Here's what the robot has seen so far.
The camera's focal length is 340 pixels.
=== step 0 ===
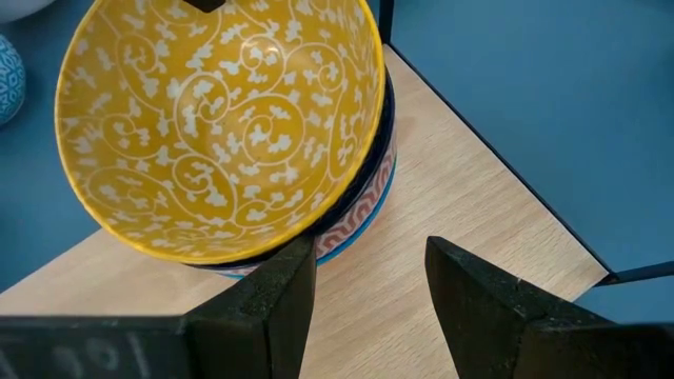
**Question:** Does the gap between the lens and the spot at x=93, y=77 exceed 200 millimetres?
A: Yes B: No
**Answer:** B

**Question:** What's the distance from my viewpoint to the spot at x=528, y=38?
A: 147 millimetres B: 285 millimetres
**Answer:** B

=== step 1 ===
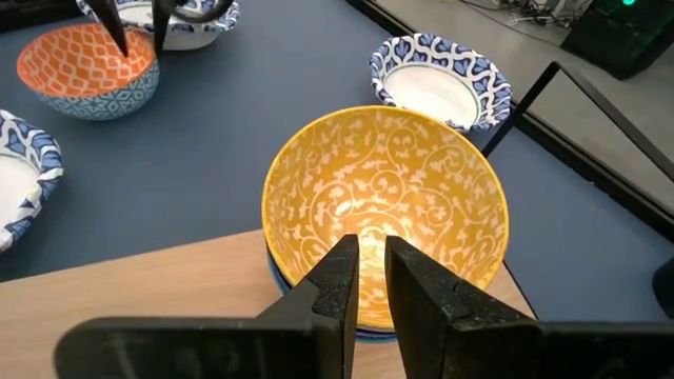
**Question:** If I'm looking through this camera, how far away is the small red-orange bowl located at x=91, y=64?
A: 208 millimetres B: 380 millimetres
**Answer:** B

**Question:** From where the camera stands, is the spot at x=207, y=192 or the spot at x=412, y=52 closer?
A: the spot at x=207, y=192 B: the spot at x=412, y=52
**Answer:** A

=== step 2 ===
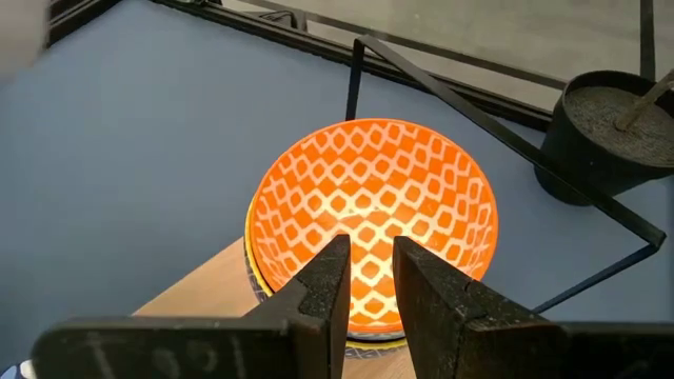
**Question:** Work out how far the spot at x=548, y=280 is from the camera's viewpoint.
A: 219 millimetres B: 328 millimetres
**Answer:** B

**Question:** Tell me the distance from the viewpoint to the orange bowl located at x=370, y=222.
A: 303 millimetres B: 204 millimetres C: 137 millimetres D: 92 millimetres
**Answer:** B

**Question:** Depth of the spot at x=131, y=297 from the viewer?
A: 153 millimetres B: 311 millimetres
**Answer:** B

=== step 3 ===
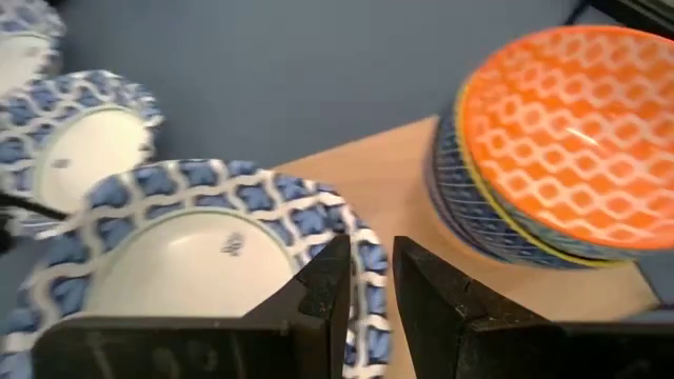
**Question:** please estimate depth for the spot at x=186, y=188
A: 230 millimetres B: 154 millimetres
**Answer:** A

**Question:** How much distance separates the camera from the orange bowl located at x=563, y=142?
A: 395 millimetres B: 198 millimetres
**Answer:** B

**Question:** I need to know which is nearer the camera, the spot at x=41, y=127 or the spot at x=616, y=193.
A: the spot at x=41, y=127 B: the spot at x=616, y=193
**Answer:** B

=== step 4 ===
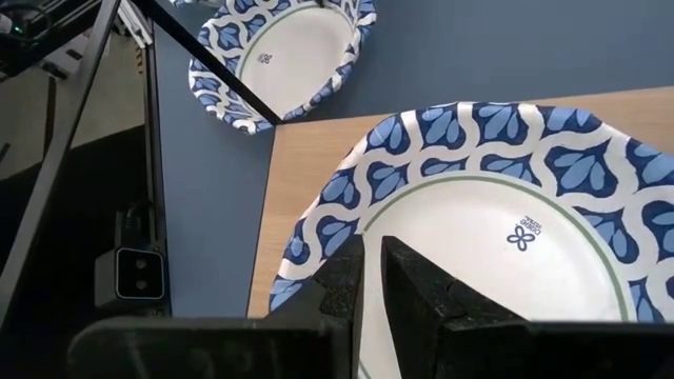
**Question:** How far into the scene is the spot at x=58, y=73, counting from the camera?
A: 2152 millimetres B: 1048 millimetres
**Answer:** A

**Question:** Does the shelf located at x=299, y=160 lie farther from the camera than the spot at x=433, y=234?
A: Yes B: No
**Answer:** A

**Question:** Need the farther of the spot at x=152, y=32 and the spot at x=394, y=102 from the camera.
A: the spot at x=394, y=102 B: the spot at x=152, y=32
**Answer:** B

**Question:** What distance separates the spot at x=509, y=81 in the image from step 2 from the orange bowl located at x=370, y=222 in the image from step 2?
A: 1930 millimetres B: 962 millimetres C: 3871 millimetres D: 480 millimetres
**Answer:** A

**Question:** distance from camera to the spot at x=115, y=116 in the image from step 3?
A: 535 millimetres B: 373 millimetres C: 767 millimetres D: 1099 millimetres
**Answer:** B

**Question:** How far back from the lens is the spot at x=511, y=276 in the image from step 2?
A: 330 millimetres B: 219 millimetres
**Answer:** A

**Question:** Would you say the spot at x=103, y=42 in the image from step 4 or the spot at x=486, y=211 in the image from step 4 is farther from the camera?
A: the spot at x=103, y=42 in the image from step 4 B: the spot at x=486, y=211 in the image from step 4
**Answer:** B

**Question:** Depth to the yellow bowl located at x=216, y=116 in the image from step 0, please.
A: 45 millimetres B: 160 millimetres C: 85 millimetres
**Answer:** B

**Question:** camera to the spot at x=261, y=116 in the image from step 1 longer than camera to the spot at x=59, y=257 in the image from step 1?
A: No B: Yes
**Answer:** B

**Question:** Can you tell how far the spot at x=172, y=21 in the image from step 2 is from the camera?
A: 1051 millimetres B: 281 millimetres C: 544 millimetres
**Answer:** C

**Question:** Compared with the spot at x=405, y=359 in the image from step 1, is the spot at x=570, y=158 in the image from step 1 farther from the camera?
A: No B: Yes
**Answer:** B

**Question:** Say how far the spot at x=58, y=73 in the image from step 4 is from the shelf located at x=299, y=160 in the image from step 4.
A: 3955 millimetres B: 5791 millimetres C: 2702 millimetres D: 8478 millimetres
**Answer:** C

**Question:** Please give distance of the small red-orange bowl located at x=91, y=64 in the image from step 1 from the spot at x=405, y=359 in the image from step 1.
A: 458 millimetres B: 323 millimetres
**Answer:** A

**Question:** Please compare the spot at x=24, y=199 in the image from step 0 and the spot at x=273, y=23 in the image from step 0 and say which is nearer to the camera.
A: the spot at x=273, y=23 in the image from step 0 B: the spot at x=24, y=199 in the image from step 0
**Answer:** A

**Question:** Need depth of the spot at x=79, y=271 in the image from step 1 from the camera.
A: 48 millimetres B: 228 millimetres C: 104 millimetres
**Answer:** B

